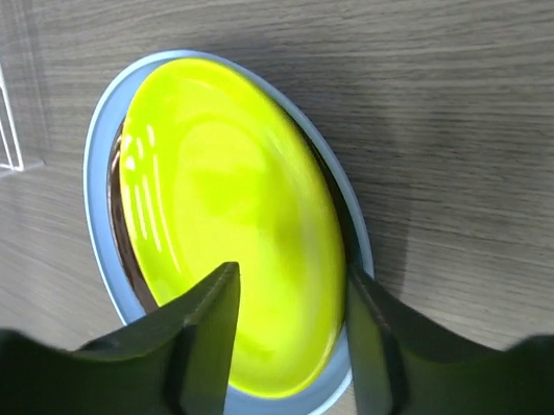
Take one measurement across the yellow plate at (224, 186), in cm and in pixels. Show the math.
Physical size ~ 14.4 cm
Edges: (166, 63), (300, 389)
Size in the image = sqrt((300 - 166)**2 + (389 - 63)**2) = 352 px
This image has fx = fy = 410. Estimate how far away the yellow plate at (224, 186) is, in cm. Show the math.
Depth = focal length * physical size / size in the image = 410 * 14.4 / 352 = 16.8 cm
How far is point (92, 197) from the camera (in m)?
0.256
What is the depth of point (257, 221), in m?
0.171
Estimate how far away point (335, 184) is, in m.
0.153
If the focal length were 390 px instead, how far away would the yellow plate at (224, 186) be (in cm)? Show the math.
Depth = focal length * physical size / size in the image = 390 * 14.4 / 352 = 16.0 cm
